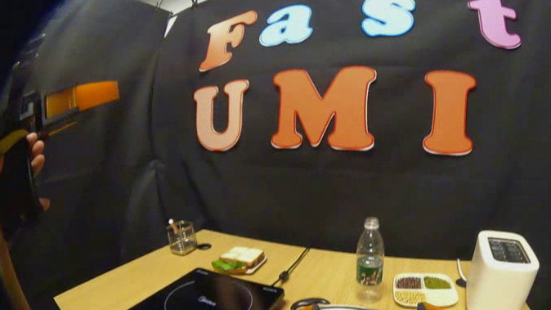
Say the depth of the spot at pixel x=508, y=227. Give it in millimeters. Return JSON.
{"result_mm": 504}
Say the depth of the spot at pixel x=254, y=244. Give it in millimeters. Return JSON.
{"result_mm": 892}
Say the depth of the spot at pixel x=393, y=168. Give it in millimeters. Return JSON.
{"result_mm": 673}
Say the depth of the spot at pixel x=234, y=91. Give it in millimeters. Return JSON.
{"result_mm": 894}
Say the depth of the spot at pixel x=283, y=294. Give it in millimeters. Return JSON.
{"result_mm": 478}
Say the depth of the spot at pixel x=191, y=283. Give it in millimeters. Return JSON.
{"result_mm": 523}
